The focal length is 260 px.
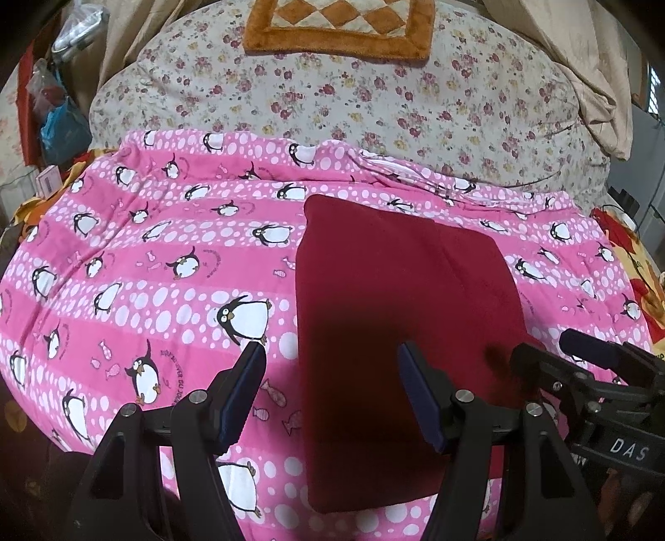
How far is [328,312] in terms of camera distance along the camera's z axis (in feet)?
0.559

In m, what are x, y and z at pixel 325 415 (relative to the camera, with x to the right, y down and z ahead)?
(-0.004, 0.079, 0.134)

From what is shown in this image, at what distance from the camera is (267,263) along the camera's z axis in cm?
27.3

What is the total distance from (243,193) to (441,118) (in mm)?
431

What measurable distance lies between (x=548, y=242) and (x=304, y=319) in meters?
0.503

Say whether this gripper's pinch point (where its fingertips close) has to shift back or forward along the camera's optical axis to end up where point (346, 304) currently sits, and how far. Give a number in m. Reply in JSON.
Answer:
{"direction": "forward", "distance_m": 0.041}

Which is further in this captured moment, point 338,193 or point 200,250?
point 338,193

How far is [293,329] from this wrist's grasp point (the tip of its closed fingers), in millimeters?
93

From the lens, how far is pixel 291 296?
0.790 feet

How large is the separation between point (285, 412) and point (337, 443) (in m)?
0.059

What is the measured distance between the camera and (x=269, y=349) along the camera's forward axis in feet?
0.662

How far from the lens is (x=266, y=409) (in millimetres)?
170

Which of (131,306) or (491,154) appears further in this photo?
(491,154)

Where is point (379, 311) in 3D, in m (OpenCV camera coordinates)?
(0.031, 0.021, 0.167)

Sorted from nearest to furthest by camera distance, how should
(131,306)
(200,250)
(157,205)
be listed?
(131,306) → (200,250) → (157,205)

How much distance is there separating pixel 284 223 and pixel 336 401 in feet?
0.856

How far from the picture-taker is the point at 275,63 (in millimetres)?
383

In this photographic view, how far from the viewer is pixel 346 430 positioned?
5.02 inches

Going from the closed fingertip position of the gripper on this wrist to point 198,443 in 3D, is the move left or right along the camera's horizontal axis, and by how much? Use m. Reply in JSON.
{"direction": "left", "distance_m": 0.037}

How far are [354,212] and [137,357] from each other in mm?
248

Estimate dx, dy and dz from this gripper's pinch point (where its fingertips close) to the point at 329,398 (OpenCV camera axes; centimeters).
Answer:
(-0.1, 3.4, 0.8)

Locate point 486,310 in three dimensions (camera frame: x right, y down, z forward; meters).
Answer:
(0.118, 0.024, 0.170)

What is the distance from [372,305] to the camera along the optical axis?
17.0cm

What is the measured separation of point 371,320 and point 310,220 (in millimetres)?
112

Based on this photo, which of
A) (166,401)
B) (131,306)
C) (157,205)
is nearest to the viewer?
(166,401)

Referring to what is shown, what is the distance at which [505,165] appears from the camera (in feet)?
1.401

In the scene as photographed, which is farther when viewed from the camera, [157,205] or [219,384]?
[157,205]
